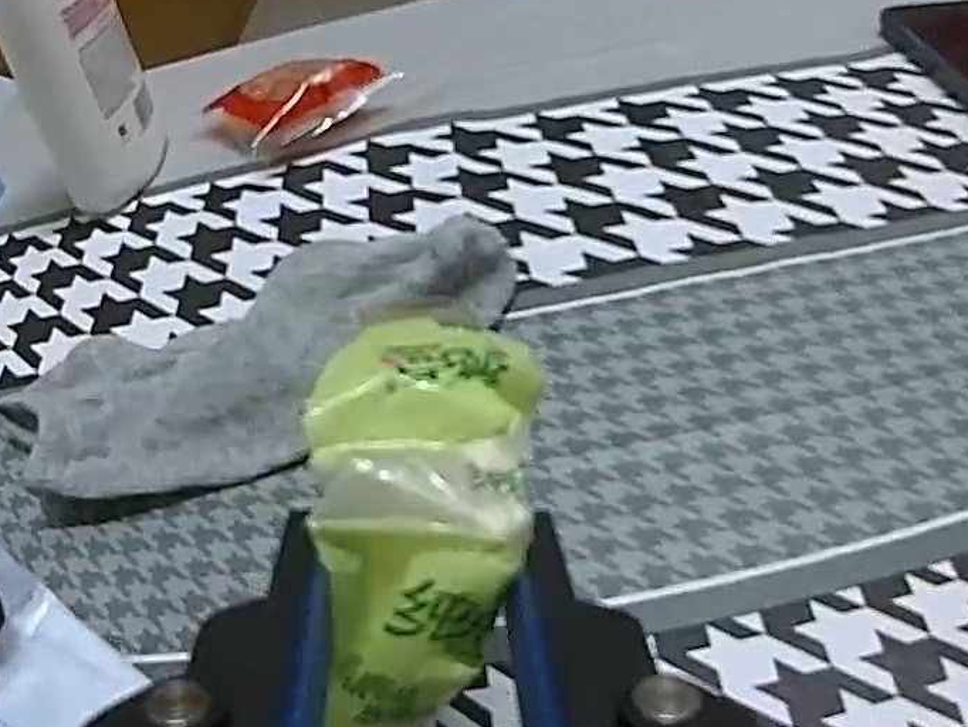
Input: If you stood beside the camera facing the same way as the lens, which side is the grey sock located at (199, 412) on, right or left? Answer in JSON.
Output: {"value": "left"}
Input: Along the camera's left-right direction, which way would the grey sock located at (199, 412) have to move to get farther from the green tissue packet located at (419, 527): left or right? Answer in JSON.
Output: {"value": "left"}
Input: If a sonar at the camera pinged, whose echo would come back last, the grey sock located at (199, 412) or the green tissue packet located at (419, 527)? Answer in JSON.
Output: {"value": "the grey sock"}
